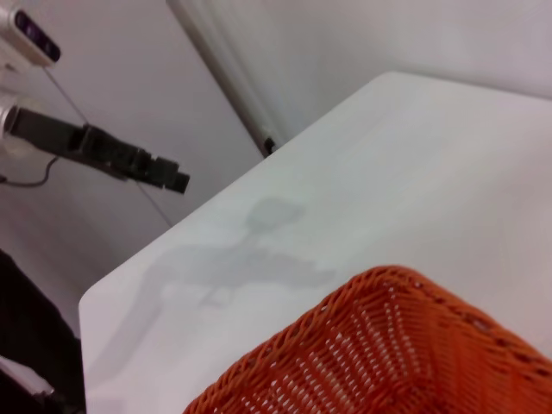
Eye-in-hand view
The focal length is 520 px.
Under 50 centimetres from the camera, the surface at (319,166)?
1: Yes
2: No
2
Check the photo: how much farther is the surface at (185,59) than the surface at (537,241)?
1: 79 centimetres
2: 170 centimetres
1
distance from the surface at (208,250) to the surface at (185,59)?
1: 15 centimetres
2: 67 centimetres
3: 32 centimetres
2
